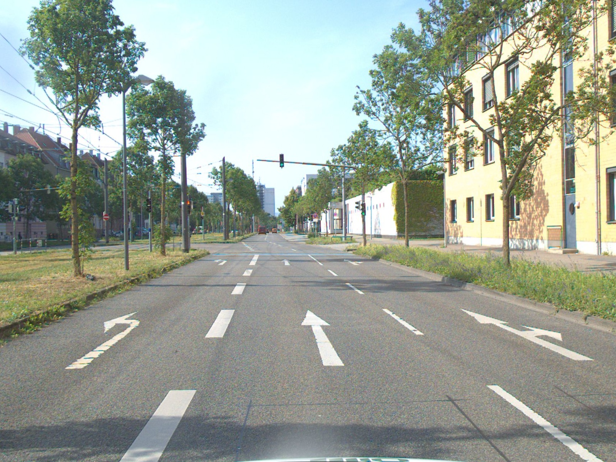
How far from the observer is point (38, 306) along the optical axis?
10.7 m

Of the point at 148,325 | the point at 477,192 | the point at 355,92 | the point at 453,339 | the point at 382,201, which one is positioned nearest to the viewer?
the point at 453,339

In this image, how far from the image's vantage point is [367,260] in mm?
28572

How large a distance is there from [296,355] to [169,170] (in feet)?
81.2

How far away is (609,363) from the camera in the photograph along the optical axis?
6738mm

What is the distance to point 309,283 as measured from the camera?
54.7 ft

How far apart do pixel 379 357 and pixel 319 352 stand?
0.75m

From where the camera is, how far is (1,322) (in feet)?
29.8

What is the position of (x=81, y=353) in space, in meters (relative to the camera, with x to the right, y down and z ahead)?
(-2.74, 1.41, 7.61)

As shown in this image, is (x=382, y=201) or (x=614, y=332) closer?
(x=614, y=332)

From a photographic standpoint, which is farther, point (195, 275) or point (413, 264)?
point (413, 264)

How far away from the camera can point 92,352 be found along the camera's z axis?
7648 mm

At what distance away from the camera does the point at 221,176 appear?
243ft

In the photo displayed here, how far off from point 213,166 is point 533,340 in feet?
221

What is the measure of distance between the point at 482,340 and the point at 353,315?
2765 mm

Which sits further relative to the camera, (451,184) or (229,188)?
(229,188)

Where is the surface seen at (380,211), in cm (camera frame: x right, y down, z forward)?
(875, -220, 7426)

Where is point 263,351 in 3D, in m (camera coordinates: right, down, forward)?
(-0.55, 1.41, 7.69)

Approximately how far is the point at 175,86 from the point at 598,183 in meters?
19.7

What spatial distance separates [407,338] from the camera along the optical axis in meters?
8.48

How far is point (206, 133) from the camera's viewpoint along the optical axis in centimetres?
3101

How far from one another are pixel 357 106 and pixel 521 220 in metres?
10.4

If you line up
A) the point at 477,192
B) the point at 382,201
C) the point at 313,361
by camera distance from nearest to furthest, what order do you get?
the point at 313,361, the point at 477,192, the point at 382,201
